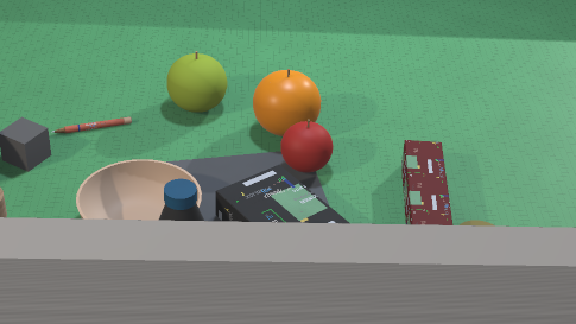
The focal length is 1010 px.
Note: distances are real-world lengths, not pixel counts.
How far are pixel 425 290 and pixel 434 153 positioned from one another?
0.840m

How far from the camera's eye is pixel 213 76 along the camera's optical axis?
123.8cm

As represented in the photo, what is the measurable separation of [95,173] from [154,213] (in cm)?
7.6

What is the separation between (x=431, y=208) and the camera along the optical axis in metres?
1.082

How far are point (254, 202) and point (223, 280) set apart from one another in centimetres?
75.1

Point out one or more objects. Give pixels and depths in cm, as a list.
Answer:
- block (24, 144): 114.0 cm
- pen (94, 125): 123.1 cm

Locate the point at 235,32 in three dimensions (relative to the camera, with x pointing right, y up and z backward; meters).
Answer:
(-0.074, 0.184, -1.443)

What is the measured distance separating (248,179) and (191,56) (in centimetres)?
21.9

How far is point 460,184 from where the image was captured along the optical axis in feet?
3.874

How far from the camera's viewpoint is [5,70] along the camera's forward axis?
1.333 meters

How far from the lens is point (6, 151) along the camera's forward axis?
3.820 feet

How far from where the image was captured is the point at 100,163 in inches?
46.55

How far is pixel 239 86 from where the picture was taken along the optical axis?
4.365 ft

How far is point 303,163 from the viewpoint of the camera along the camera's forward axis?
3.788 feet

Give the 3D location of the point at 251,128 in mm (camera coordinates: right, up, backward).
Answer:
(-45, 41, -1253)
